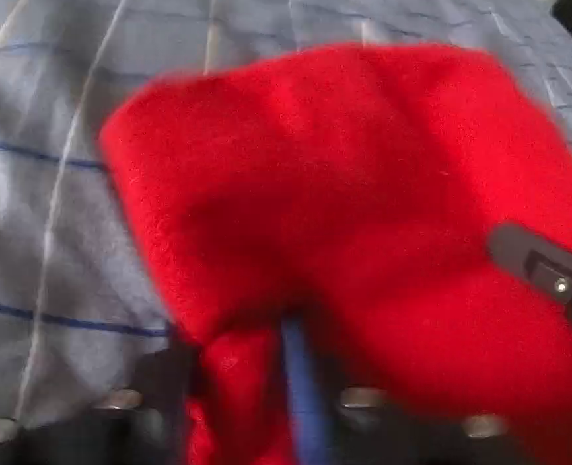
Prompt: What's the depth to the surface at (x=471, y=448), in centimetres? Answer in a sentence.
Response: The distance between the lens and the surface at (x=471, y=448) is 6.5 cm.

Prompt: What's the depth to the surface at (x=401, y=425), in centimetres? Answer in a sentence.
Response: The distance between the lens and the surface at (x=401, y=425) is 7.1 cm.

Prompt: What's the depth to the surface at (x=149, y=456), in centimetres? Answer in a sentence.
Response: The distance between the lens and the surface at (x=149, y=456) is 6.7 cm.

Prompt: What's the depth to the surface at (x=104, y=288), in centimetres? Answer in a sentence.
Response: The distance between the lens and the surface at (x=104, y=288) is 10.7 cm.

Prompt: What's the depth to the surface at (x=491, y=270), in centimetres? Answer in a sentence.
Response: The distance between the lens and the surface at (x=491, y=270) is 13.4 cm.

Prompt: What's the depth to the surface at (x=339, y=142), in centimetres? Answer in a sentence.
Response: The distance between the lens and the surface at (x=339, y=142) is 13.9 cm.

